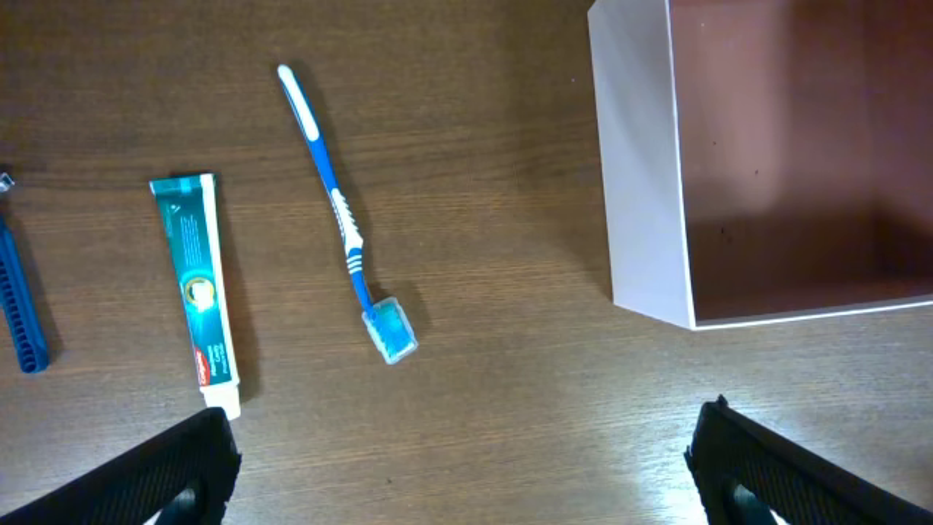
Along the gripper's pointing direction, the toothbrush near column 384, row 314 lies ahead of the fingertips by 17.6 cm.
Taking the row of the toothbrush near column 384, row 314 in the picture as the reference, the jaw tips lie below it.
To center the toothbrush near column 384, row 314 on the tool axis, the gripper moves 5.0 cm to the left and 8.3 cm down.
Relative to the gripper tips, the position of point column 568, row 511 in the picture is lower.
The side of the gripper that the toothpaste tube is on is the left.
